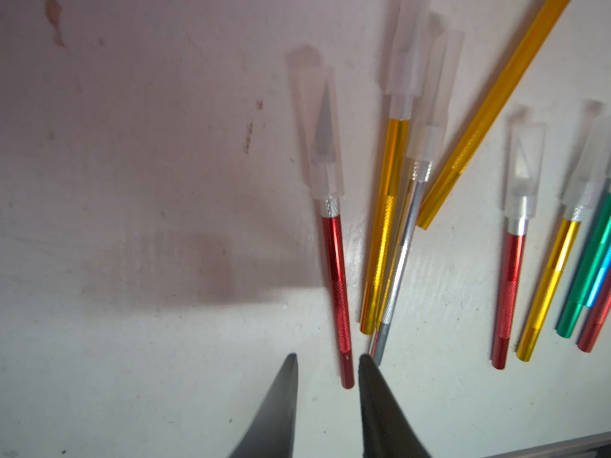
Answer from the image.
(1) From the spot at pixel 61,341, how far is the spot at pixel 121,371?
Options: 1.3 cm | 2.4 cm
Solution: 2.4 cm
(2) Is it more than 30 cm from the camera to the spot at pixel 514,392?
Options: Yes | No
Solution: No
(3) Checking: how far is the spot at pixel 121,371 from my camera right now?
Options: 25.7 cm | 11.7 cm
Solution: 11.7 cm
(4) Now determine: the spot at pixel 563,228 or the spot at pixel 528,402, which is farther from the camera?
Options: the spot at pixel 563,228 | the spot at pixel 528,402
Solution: the spot at pixel 528,402
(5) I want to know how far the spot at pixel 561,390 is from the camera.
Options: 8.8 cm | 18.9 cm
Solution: 18.9 cm
